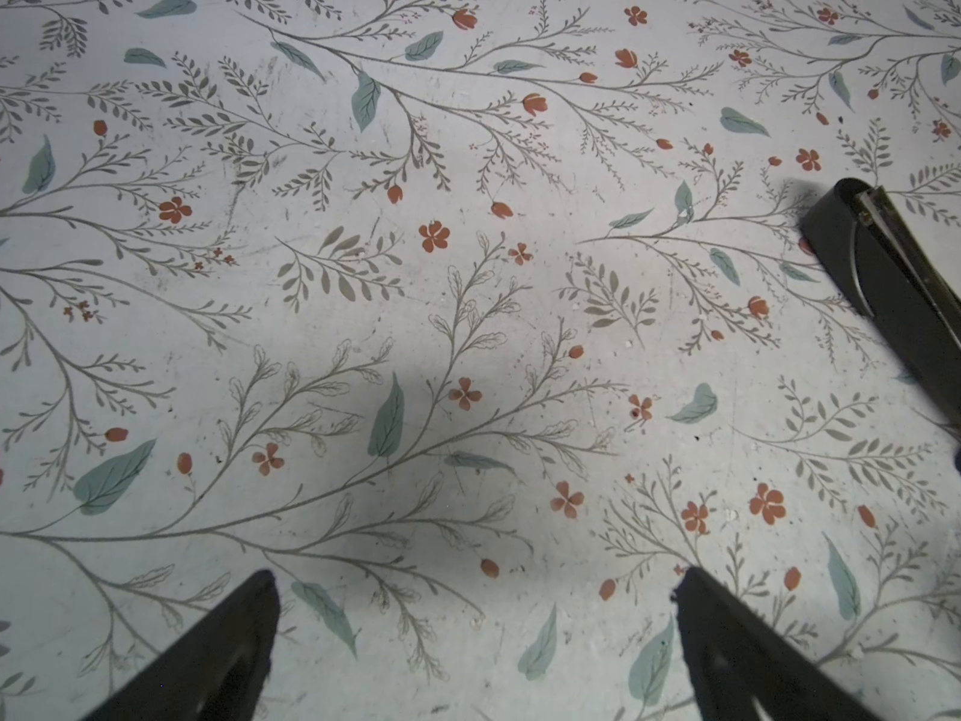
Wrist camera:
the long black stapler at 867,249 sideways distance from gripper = right 7.9 in
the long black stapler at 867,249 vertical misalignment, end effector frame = up 1.7 in
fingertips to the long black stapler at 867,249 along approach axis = 5.6 in
